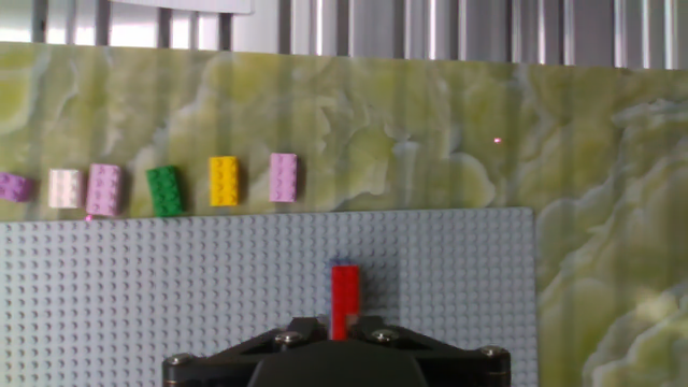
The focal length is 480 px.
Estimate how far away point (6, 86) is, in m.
0.31
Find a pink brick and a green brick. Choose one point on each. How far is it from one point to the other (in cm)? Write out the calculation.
Pink brick: pixel (282, 176), depth ≈ 31.7 cm
Green brick: pixel (167, 190), depth ≈ 30.9 cm
Difference across the image ≈ 7.2 cm
Depth difference = 31.7 − 30.9 = 0.8 cm
Total distance = √(difference across the image² + depth difference²) = √(7.2² + 0.8²) = 7.2 cm
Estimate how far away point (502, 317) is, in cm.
33.3
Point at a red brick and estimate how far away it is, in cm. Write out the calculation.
Pixel: (344, 299)
Edges: (331, 301), (360, 302)
Size in the image = √((360 − 331)² + (302 − 301)²) = 29 px
Actual size ≈ 1.7 cm
Depth = focal length × actual size ÷ size in the image = 480 × 1.7 ÷ 29 = 28.1 cm
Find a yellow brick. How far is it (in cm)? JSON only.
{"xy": [224, 180], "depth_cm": 31.3}
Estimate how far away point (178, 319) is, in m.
0.32
